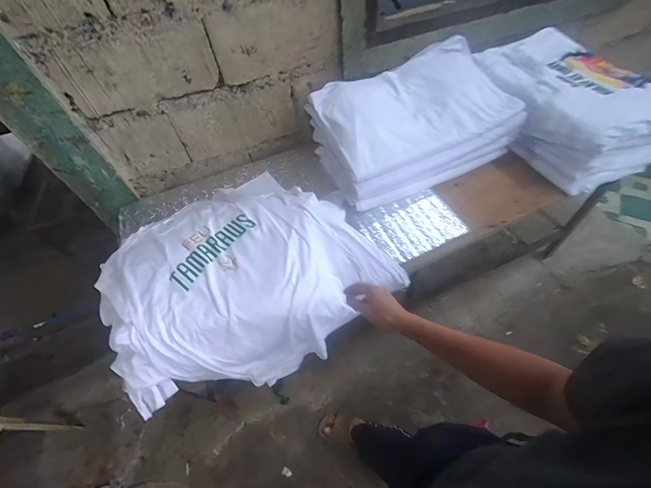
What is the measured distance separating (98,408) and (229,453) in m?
0.636

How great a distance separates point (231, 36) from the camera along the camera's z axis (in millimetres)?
836

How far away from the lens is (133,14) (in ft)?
2.419

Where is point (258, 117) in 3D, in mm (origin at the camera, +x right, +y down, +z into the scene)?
(-229, -430, 1029)

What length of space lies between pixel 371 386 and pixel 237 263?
834 millimetres

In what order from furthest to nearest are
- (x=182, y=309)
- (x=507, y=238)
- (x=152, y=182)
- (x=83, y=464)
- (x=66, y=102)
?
(x=507, y=238)
(x=83, y=464)
(x=152, y=182)
(x=66, y=102)
(x=182, y=309)

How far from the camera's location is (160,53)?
81.4 centimetres

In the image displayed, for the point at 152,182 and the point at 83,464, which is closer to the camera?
the point at 152,182

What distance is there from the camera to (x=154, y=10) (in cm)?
74.3

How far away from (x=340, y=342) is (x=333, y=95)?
3.131 feet

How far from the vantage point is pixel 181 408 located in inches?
50.13

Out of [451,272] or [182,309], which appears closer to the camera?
[182,309]

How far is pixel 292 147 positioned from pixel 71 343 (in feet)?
5.180

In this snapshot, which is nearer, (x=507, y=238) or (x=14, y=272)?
(x=507, y=238)

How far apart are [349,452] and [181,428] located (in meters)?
0.697

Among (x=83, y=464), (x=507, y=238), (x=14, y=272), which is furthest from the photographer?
(x=14, y=272)

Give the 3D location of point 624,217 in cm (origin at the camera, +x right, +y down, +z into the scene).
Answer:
(148.5, -13.0, 150.1)

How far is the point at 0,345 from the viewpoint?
1.451 m

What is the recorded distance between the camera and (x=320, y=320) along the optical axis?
0.758 meters

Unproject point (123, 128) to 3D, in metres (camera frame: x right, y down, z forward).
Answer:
(-0.611, -0.350, 0.914)

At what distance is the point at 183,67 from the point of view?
0.855 m

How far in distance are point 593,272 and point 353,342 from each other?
1.128 meters

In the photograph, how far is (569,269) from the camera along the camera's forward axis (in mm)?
1368
